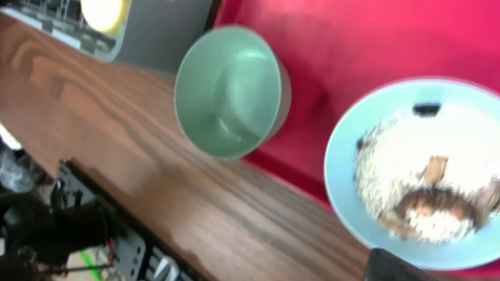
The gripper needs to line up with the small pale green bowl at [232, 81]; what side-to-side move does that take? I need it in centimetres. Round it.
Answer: 3 right
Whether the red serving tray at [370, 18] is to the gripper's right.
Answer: yes
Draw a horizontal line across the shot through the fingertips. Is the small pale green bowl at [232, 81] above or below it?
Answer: above
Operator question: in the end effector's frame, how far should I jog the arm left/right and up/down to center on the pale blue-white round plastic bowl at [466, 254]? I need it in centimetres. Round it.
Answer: 17 right and 9 down
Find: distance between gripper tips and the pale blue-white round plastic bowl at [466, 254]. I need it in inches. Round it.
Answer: 8
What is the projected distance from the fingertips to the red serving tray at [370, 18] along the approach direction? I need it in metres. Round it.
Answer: 0.22
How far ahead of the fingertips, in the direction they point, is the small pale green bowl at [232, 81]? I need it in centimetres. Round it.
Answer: 28
